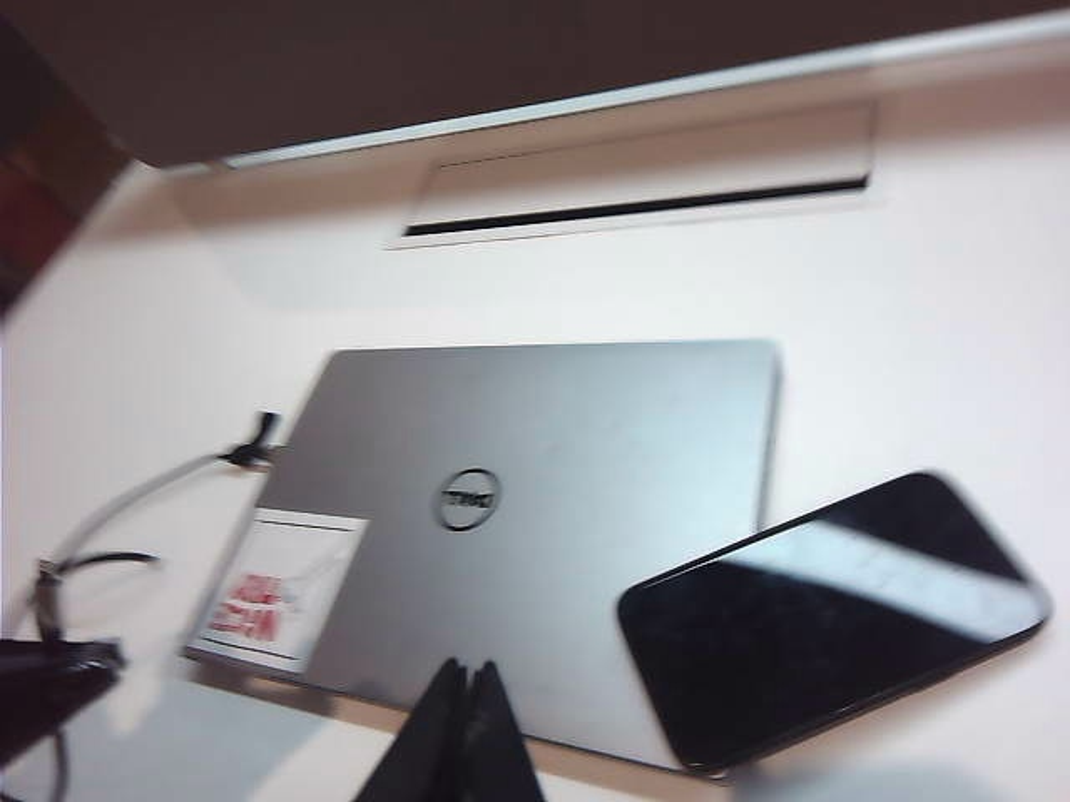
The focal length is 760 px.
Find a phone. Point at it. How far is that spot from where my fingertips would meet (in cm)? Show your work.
Where the fingertips would meet: pixel (473, 694), depth ≈ 9.6 cm
Phone: pixel (828, 610), depth ≈ 32.1 cm
Ahead = object depth − fingertip depth = 32.1 − 9.6 = 22.5 cm
Right of the fingertips ≈ 12.8 cm
Down from the fingertips ≈ 5.2 cm
Total distance = √(ahead² + right² + down²) = √(22.5² + 12.8² + 5.2²) = 26.4 cm
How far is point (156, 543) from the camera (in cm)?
54.0
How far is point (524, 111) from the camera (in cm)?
70.4
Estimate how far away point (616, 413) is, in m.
0.432
